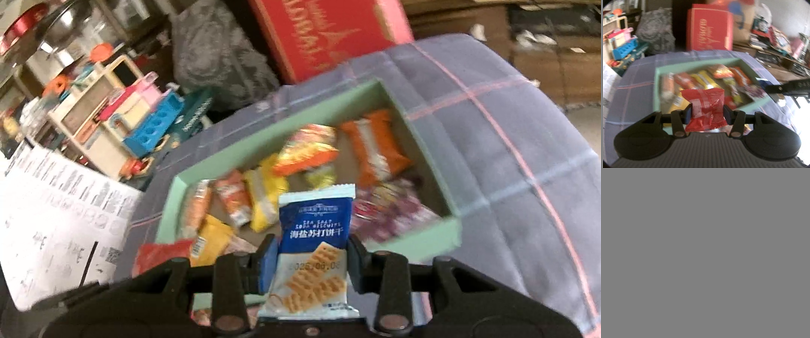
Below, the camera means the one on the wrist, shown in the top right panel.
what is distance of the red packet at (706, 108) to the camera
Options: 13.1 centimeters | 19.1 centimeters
13.1 centimeters
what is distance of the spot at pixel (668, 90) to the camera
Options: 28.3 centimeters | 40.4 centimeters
28.3 centimeters
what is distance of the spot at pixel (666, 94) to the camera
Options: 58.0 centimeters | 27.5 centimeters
27.5 centimeters
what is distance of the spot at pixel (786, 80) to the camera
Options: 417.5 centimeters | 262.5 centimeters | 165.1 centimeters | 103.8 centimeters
103.8 centimeters
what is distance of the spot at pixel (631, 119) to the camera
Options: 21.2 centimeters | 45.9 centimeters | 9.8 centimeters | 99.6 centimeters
21.2 centimeters
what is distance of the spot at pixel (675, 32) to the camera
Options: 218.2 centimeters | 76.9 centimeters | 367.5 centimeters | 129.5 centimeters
76.9 centimeters
